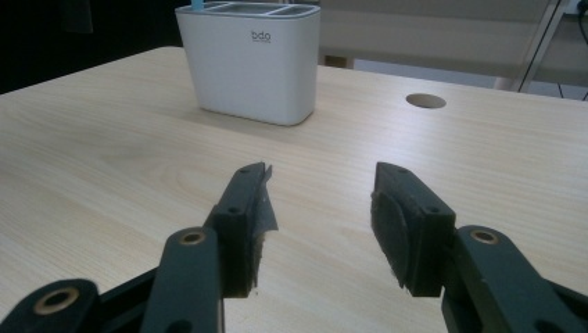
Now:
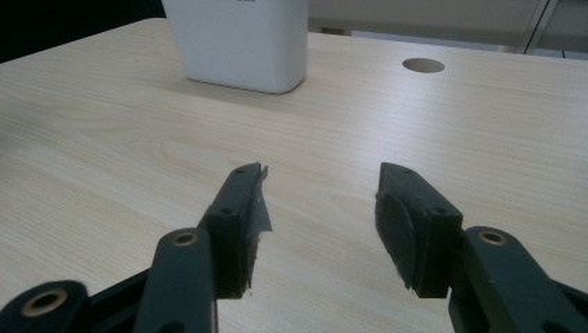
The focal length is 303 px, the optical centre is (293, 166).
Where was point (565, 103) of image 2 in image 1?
[560, 142]
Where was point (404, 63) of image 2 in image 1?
[407, 98]
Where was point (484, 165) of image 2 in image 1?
[485, 202]
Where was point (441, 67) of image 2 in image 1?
[442, 103]
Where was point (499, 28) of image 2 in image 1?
[497, 60]
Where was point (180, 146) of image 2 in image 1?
[196, 175]
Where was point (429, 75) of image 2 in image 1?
[431, 111]
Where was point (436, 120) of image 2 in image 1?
[438, 155]
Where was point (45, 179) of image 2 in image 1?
[66, 205]
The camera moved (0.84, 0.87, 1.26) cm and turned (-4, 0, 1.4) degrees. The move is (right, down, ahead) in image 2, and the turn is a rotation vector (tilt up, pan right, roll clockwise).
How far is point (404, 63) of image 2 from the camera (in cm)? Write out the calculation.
In image 1: (407, 98)
Lens distortion: small
With the camera's turn undone = (407, 98) rotated by (4, 0, -1.4) degrees = (407, 73)
Shift in y = 73 - 63 = 10 px
Pixels from centre = 73 - 166 = -93 px
Depth = (focal length * move down - pixels from centre * move ahead) / shift = (303 * 0.87 - (-93) * 1.26) / 10 = (263.61 - (-117.18)) / 10 = 380.79 / 10 = 38.1 cm
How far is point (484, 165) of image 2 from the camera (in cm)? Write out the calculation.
In image 1: (485, 202)
Lens distortion: small
With the camera's turn undone = (485, 202) rotated by (4, 0, -1.4) degrees = (485, 176)
Shift in y = 176 - 165 = 11 px
Pixels from centre = 176 - 166 = 10 px
Depth = (focal length * move down - pixels from centre * move ahead) / shift = (303 * 0.87 - 10 * 1.26) / 11 = (263.61 - 12.6) / 11 = 251.01 / 11 = 22.8 cm
